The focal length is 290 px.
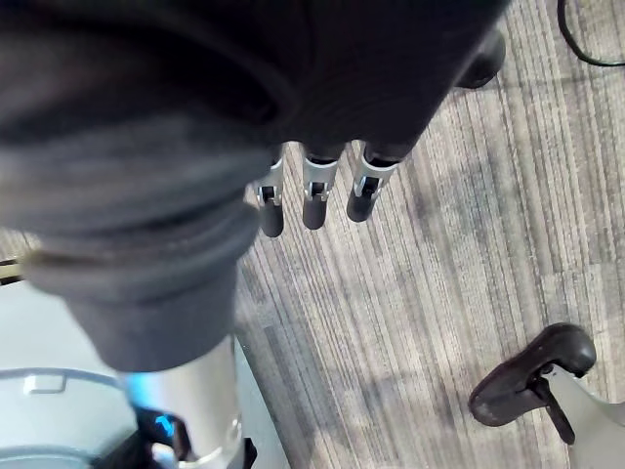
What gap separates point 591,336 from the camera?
39.7 cm

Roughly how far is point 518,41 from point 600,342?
40.3cm

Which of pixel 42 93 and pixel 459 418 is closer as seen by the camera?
pixel 42 93

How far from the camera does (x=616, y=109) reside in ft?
1.076

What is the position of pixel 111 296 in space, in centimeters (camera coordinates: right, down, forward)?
(-3.5, 0.9, 5.4)

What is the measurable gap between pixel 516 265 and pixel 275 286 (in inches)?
13.79

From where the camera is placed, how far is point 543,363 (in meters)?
0.392

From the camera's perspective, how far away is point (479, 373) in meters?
0.446

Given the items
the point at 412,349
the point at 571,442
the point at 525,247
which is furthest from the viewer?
the point at 412,349

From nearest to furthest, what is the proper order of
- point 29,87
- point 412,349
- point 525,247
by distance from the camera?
point 29,87
point 525,247
point 412,349

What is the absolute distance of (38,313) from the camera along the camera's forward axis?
28.0 centimetres

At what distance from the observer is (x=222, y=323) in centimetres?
7.2

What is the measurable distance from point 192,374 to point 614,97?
19.61 inches

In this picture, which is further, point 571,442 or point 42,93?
point 571,442

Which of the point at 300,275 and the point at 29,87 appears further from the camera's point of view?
the point at 300,275

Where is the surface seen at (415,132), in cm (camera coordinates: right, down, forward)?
(3.1, -3.2, 8.4)

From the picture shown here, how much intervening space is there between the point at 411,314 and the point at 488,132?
0.871 feet

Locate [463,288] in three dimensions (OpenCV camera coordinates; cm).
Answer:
(22.5, 5.9, 42.0)

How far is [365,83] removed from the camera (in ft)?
0.175

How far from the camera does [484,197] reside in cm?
38.6

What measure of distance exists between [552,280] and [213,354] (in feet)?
1.548

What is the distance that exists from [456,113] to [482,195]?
0.110 metres

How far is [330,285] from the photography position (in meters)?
0.472
